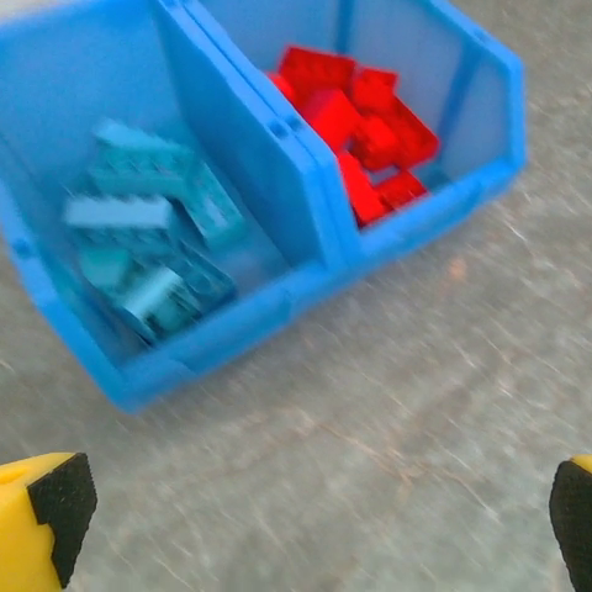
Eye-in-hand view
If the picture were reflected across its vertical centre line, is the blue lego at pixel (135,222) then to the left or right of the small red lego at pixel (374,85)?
right
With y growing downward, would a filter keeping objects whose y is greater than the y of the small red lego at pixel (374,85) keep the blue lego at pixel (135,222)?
yes
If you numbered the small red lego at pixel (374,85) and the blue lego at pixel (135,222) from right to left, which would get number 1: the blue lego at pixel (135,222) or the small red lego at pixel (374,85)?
the small red lego
